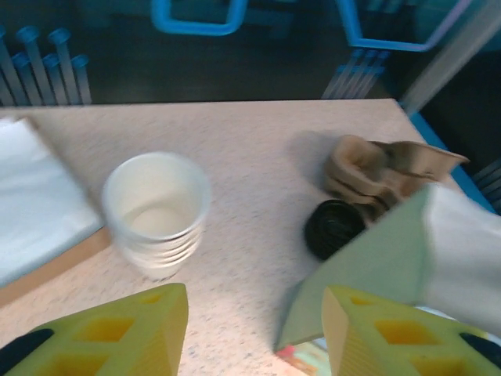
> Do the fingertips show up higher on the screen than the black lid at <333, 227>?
No
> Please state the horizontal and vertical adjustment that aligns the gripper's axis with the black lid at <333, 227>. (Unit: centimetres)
Right: 12.3 centimetres, then down: 19.8 centimetres
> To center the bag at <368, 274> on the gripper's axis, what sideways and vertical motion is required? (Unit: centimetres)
Right: 9.6 centimetres, then down: 11.0 centimetres
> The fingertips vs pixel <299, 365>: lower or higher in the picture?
Higher
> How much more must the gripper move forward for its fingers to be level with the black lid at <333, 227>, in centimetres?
33.0 centimetres
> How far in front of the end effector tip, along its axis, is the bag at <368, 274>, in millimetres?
130 millimetres
